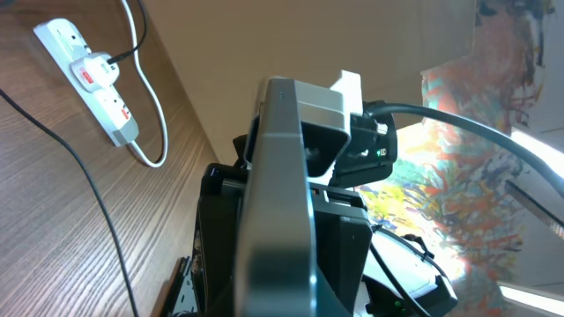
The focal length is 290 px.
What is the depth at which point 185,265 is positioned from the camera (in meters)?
0.600

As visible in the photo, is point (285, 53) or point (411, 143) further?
point (411, 143)

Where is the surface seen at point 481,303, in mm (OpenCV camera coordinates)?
(2385, 1726, 3383)

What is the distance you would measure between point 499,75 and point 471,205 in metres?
1.237

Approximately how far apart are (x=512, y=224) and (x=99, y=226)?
11.550 ft

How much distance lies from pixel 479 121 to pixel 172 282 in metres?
2.596

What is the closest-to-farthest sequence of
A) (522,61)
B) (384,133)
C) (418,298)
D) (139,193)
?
(384,133), (418,298), (139,193), (522,61)

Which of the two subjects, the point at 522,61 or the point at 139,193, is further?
the point at 522,61

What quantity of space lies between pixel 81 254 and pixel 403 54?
814 mm

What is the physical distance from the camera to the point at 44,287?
1.071 feet

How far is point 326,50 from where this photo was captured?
2.454ft

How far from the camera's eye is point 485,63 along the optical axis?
209.4 cm

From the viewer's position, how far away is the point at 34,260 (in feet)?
1.059

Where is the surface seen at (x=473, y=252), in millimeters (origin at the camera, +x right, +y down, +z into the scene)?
(2021, 983, 2990)

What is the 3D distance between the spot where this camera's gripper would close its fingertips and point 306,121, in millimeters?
56

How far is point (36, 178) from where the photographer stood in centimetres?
34.7

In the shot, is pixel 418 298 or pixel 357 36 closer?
pixel 418 298

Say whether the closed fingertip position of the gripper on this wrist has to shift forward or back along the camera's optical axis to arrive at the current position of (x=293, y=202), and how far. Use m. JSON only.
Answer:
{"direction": "back", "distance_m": 0.029}

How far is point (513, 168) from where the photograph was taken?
2503mm

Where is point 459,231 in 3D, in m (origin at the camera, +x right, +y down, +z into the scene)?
(1.791, 0.727, 2.865)

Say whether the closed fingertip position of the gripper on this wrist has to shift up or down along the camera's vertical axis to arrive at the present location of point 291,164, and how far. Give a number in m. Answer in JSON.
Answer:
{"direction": "up", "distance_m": 0.032}

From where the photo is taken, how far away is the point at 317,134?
0.125 m

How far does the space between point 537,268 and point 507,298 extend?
684mm

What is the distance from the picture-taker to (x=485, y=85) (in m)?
2.171

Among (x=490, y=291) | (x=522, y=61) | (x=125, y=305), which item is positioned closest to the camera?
(x=125, y=305)

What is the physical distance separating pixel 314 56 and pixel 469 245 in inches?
122.12

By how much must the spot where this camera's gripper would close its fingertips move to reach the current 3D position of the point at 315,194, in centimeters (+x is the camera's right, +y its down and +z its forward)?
(2.0, -1.4, 6.8)
